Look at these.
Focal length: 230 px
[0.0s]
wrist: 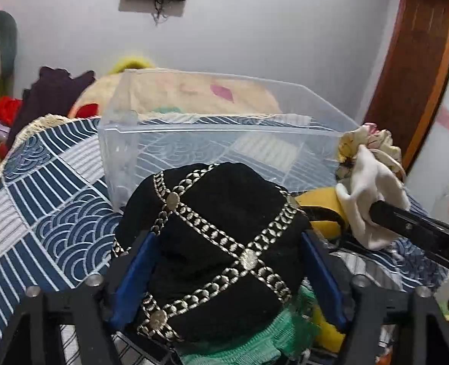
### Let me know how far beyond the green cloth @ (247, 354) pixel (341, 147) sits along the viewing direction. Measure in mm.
101 mm

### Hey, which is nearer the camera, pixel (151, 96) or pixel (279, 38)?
Pixel (151, 96)

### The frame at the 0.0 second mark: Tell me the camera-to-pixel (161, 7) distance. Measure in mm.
1104 mm

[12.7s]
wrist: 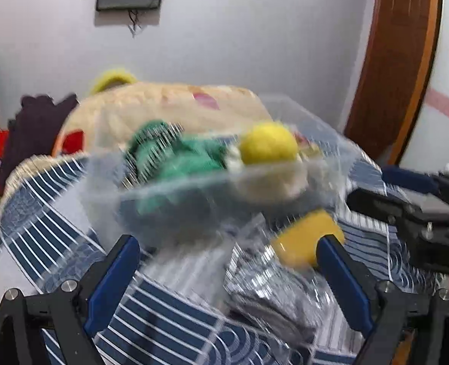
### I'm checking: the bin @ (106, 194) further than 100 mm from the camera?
Yes

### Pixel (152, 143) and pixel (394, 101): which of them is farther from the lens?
Pixel (394, 101)

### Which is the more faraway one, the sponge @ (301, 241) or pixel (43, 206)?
Pixel (43, 206)

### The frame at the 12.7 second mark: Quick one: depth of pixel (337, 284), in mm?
85 mm

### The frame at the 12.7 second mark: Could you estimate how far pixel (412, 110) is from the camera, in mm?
963 mm

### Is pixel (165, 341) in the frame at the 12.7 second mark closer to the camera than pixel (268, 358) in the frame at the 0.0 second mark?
No

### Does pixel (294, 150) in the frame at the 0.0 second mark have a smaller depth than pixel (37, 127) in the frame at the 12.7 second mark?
Yes

